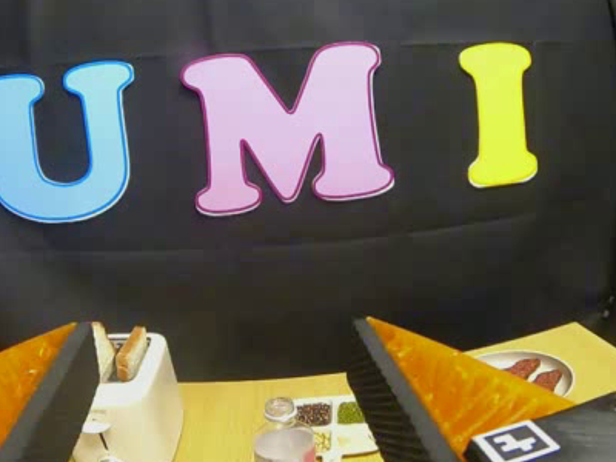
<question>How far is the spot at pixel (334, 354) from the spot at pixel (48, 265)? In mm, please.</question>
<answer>541</answer>
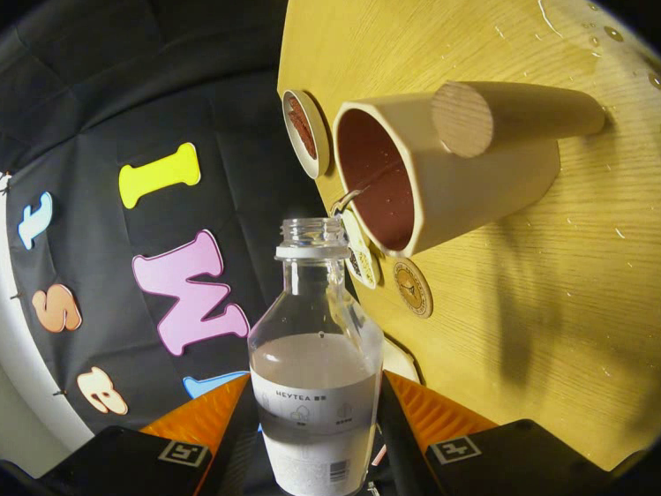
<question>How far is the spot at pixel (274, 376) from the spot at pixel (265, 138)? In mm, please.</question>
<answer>851</answer>
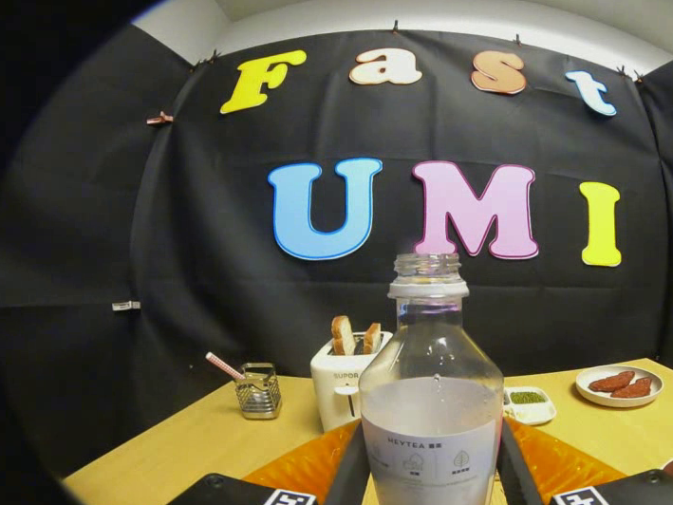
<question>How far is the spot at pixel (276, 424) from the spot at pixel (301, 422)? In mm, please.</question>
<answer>48</answer>
